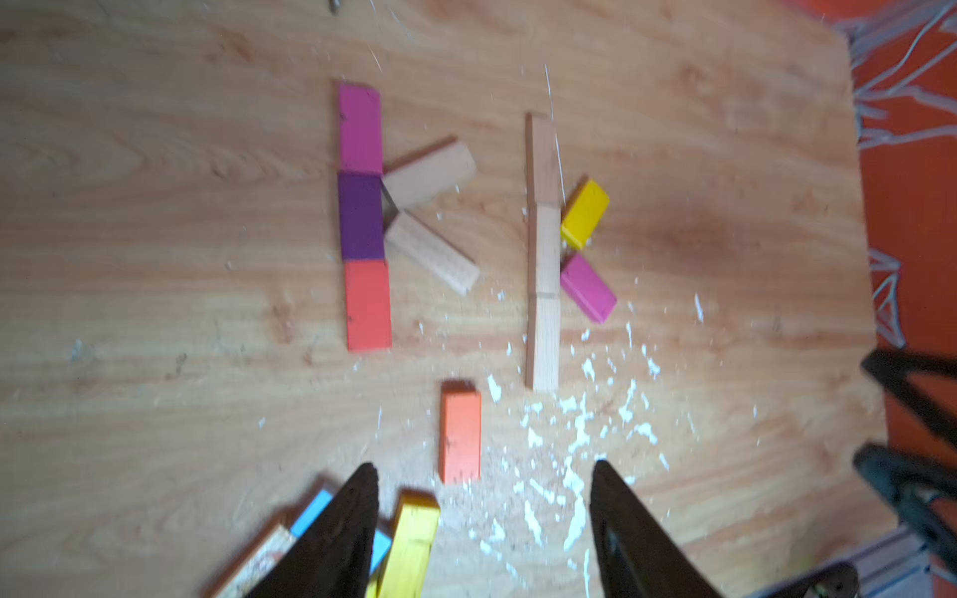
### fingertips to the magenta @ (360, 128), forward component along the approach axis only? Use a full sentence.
Moving straight along its axis, the tool tip reaches the level of the magenta @ (360, 128) after 0.208 metres.

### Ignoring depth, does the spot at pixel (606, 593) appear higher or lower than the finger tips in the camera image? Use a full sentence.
The spot at pixel (606, 593) is lower in the camera image.

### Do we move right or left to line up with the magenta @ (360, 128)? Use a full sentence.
To grasp the magenta @ (360, 128), the jaws have to slide left.

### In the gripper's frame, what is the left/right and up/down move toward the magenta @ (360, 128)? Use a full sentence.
The alignment correction needed for the magenta @ (360, 128) in the end effector's frame is 0.091 metres left and 0.075 metres up.

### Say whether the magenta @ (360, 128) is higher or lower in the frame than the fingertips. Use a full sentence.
In the frame, the magenta @ (360, 128) appears higher than the fingertips.

